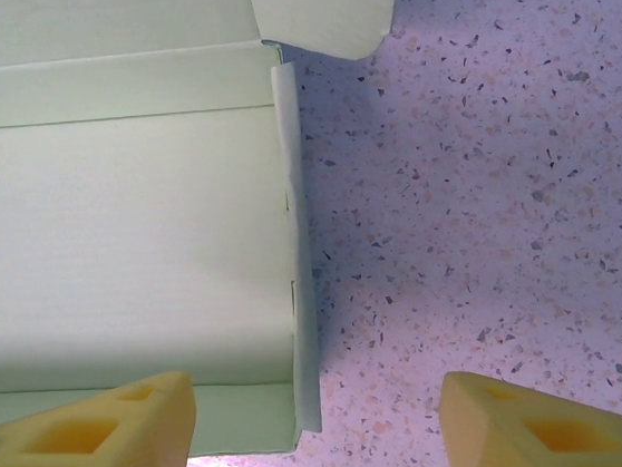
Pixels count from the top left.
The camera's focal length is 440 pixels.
| farther from viewpoint pixel (526, 301) vs pixel (88, 65) | pixel (526, 301) |
| front-most of pixel (46, 94), pixel (522, 411) | pixel (522, 411) |
| camera-to-pixel (17, 351) distance | 6 inches |
| pixel (399, 90) camera depth | 6 inches |
